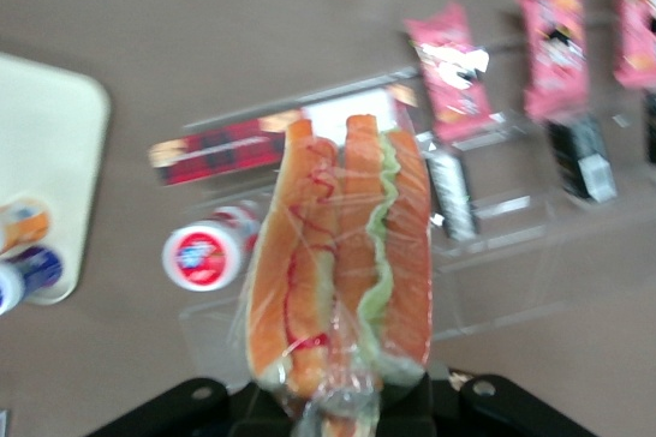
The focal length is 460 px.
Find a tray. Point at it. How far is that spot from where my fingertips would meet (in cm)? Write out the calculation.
Where the fingertips would meet: pixel (360, 336), depth ≈ 15.5 cm
Tray: pixel (48, 141), depth ≈ 51.6 cm
Ahead = object depth - fingertip depth = 51.6 - 15.5 = 36.1 cm
Right of the fingertips ≈ -37.4 cm
Down from the fingertips ≈ -9.4 cm
Straight-line distance = √(ahead² + right² + down²) = √(36.1² + (-37.4)² + (-9.4)²) = 52.8 cm
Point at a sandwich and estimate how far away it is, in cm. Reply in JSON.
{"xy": [341, 255], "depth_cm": 12.5}
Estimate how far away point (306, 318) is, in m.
0.112
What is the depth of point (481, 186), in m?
0.537
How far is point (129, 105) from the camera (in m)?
0.516
